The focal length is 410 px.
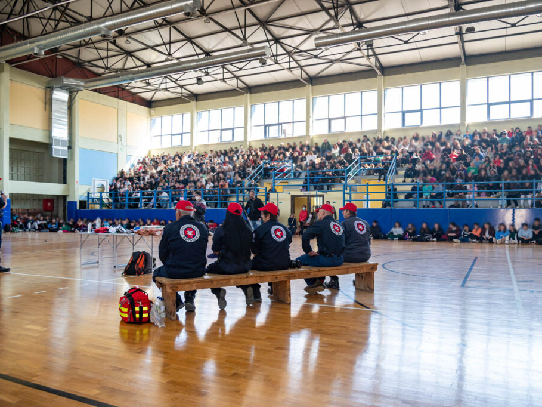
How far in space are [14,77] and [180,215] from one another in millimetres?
25883

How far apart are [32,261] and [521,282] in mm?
11034

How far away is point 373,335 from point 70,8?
22.8 metres

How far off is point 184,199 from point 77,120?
417 inches

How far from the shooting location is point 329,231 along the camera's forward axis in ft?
20.4

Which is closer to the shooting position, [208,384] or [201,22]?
[208,384]

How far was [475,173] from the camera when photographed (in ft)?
58.9

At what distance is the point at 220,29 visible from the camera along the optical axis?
2211 centimetres

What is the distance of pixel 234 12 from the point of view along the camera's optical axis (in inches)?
806

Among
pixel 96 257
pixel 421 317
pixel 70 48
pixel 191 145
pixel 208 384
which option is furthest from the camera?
pixel 191 145

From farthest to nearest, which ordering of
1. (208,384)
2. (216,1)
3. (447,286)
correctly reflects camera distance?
(216,1)
(447,286)
(208,384)

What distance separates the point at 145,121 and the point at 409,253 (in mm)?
27856

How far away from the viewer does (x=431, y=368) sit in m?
3.32

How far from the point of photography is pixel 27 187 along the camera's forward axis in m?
26.4

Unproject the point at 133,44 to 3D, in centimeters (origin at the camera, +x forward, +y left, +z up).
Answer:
(2450, 807, 936)

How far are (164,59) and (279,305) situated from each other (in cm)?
2396

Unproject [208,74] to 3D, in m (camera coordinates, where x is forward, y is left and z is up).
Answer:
(26.81, 4.04, 8.36)

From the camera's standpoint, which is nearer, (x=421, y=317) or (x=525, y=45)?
(x=421, y=317)

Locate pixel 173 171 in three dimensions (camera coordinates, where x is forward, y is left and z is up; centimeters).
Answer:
(2849, 666, 219)

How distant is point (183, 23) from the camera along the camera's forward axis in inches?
847

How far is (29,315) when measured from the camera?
5170 mm

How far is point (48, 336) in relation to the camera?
4301 mm

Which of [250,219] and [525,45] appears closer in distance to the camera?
[250,219]
